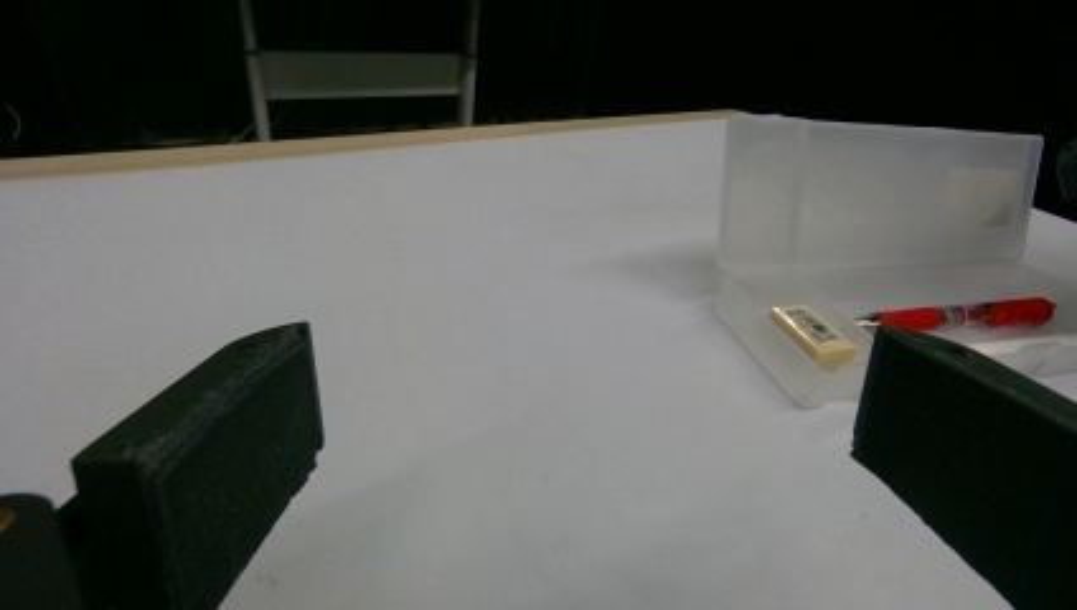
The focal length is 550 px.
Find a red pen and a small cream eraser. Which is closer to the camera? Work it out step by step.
Red pen: at (1022, 311), depth: about 29.1 cm
Small cream eraser: at (816, 336), depth: about 23.8 cm
Depths: 23.8 < 29.1
Closer to the camera: small cream eraser
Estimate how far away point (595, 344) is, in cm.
23.9
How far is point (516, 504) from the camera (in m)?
0.168
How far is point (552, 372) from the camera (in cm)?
22.1
